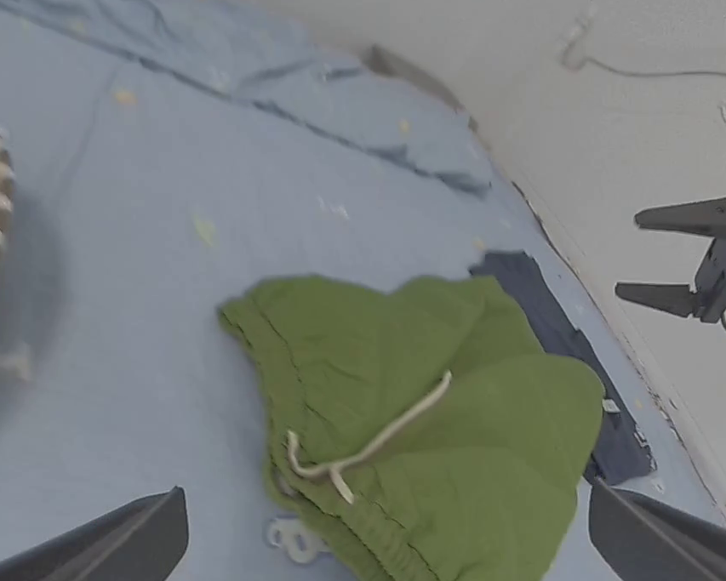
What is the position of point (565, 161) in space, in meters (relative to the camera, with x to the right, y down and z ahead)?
(0.576, -0.369, 1.158)

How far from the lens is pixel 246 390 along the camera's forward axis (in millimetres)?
331

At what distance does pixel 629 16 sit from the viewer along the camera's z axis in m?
1.035

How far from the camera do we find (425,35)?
1646 mm

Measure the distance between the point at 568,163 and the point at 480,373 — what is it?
3.154 ft

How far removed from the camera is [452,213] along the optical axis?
2.720 feet

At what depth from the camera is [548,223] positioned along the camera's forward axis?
1.180 metres

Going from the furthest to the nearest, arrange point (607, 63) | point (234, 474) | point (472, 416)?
point (607, 63) > point (472, 416) > point (234, 474)

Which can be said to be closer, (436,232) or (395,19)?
(436,232)

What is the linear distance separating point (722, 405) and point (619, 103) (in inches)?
32.02

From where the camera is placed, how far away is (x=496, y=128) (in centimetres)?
142.4

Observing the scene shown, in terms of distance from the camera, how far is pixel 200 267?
1.268 ft

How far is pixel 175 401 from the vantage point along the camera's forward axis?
0.291 meters

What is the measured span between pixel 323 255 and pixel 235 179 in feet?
0.456

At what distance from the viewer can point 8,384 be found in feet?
0.745

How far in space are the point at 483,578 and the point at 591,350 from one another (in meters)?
0.564

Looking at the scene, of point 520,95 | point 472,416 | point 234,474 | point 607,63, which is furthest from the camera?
point 520,95

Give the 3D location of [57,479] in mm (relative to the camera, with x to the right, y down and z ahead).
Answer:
(-175, 108, 214)

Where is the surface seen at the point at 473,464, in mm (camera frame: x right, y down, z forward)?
(88, 140, 337)

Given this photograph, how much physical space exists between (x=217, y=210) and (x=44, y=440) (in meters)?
0.287

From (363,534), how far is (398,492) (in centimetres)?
4.7

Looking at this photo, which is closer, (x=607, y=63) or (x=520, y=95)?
(x=607, y=63)
